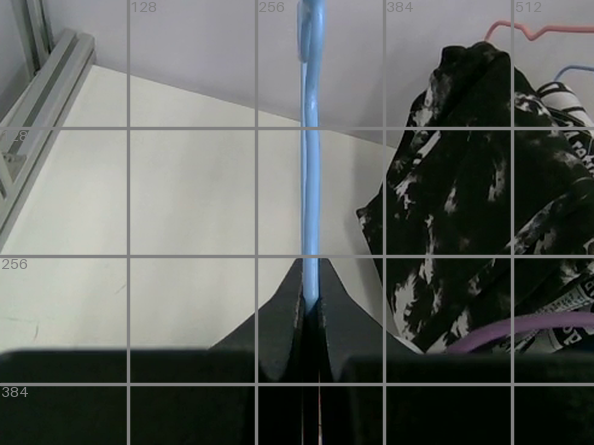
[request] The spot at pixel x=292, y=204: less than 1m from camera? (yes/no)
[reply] Yes
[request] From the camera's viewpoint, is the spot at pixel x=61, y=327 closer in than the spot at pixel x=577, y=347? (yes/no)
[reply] No
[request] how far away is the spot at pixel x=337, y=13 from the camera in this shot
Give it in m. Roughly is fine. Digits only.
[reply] 0.59
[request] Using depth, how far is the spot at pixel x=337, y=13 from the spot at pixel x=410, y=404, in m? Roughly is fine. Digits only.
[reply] 0.63
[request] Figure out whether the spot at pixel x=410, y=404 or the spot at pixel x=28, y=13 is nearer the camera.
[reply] spot at pixel x=410, y=404
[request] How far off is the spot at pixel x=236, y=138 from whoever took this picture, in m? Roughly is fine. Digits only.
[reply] 0.68
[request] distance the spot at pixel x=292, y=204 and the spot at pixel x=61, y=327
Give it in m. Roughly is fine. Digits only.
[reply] 0.31
